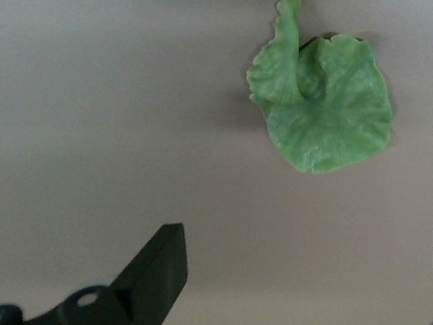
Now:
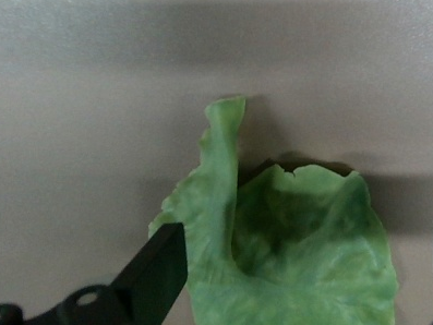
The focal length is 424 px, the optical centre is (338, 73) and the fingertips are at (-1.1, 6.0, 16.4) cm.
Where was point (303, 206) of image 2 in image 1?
[336, 60]
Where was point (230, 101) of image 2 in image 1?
out of view
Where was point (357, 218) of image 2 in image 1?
[367, 71]
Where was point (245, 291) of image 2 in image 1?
[302, 112]
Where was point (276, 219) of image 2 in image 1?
[321, 68]
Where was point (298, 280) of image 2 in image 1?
[332, 107]
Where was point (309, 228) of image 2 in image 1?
[340, 74]
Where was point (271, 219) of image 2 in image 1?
[317, 68]
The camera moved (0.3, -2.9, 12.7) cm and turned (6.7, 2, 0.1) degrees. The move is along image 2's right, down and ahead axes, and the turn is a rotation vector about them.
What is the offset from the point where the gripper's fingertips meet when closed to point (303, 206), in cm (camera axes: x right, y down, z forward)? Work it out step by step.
Same point in image 1: (336, 60)
Lens distortion: small
Without the rotation = (336, 60) rotated by (-6.7, -2, -0.1) degrees = (321, 110)
Parallax in y = 110 − 206 = -96 px
Pixels from centre = 110 − 73 = 37 px
Depth = (focal length × move down − pixels from centre × move ahead) / parallax = (424 × (-2.9) − 37 × 12.7) / (-96) = (-1229.6 − 469.9) / (-96) = -1699.5 / (-96) = 17.7 cm
Right of the camera = (x − centre x) × depth / focal length = (303 − 338) × 17.7 / 424 = -1.5 cm
Down from the camera = (y − centre y) × depth / focal length = (206 − 73) × 17.7 / 424 = 5.6 cm
Offset = (right, down, depth) − fingertips = (-1.5, 5.6, 17.7) − (-1.1, 6.0, 16.4) = (-0.4, -0.4, 1.3) cm
Would closing now pinch that exact spot? maybe
